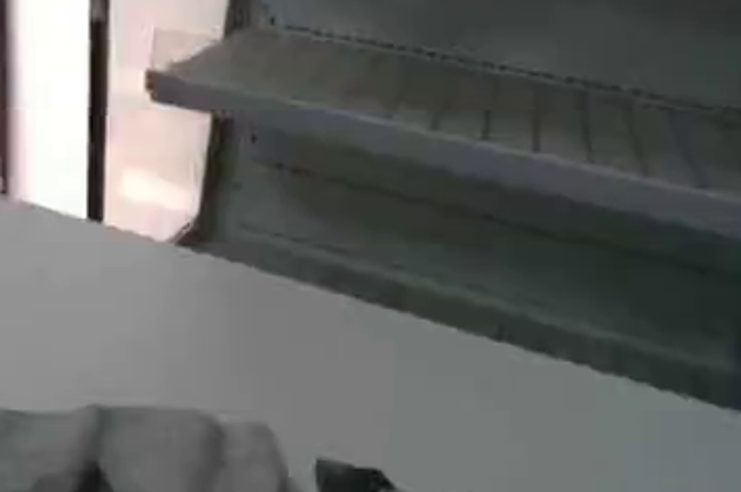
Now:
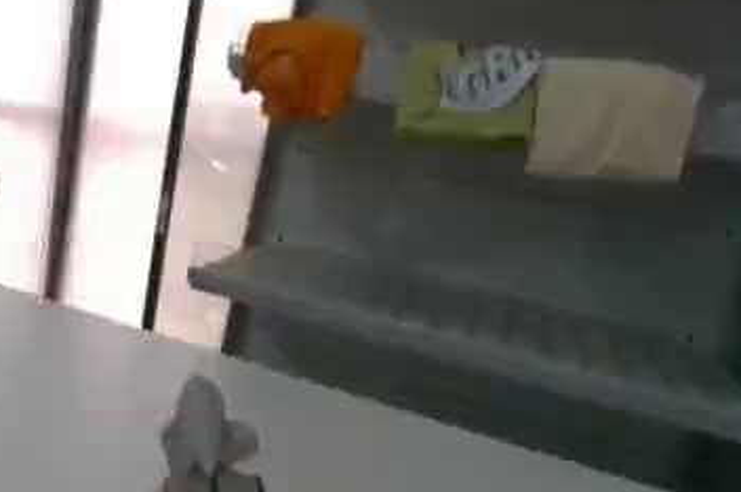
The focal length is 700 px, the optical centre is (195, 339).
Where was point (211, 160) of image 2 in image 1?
out of view
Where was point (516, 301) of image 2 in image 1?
[589, 89]
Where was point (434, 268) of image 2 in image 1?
[478, 48]
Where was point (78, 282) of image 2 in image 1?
[29, 97]
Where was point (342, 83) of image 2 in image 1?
out of view
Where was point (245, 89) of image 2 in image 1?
out of view
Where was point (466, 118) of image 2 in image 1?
out of view
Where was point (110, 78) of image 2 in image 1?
out of view
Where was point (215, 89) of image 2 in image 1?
out of view
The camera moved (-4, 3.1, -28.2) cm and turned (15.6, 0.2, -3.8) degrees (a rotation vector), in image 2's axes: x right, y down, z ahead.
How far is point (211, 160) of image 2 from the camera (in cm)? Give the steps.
In image 1: out of view, so can't triangulate
Depth by eye: about 177.1 cm
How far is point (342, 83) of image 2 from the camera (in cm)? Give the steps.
In image 1: out of view, so can't triangulate
Depth by eye: about 104.8 cm
